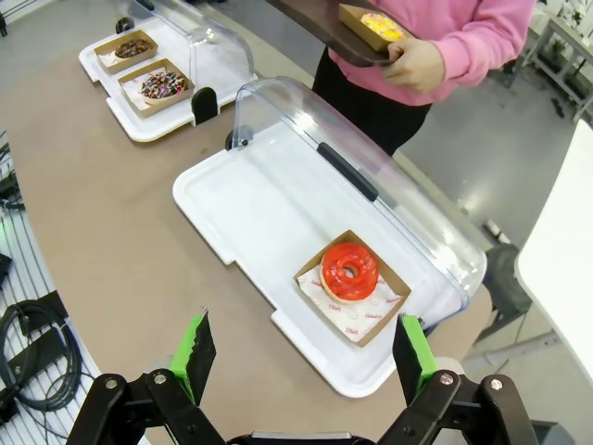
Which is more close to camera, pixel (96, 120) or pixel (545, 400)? Pixel (96, 120)
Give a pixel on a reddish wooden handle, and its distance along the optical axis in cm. Reddish wooden handle not visible
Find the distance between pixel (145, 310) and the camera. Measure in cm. Approximately 45.2 centimeters
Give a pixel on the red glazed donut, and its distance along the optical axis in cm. (348, 272), 50.3 centimeters
